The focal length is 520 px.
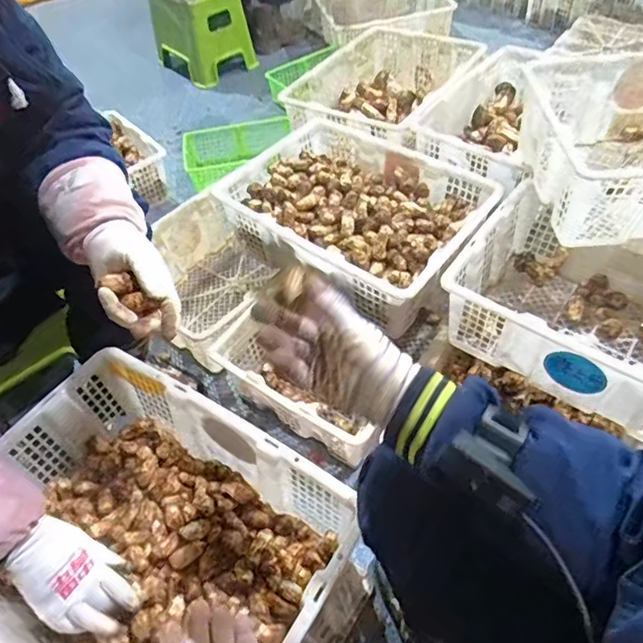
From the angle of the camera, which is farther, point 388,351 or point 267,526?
point 267,526

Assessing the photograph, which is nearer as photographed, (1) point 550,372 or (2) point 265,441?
(2) point 265,441

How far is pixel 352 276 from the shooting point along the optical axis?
920 mm

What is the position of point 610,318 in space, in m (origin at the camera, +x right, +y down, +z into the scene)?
(0.532, -0.005, 0.960)

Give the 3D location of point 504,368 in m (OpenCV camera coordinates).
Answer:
(0.343, 0.088, 0.977)

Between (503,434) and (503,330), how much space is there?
48.0 centimetres

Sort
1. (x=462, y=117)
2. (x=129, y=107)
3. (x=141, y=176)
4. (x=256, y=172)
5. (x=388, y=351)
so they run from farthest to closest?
(x=129, y=107) → (x=141, y=176) → (x=462, y=117) → (x=256, y=172) → (x=388, y=351)

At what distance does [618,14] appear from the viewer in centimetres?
185.1

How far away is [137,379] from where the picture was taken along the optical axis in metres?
0.820

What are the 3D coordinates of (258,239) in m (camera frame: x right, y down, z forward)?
(-0.133, -0.174, 1.102)

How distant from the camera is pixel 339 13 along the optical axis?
231.3 centimetres

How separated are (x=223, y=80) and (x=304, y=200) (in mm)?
1340

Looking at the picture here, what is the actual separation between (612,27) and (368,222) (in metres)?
1.507

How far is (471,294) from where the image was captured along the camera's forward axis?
2.684 feet

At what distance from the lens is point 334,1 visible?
2.268 m

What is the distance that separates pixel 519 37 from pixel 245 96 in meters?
1.316

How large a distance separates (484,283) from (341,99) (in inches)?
30.55

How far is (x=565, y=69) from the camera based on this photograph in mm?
979

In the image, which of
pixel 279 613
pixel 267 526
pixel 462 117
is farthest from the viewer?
pixel 462 117

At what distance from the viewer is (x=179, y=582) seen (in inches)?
28.34

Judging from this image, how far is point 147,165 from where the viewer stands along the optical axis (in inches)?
59.37

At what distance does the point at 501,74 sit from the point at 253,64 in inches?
43.64

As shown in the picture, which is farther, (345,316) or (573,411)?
(573,411)
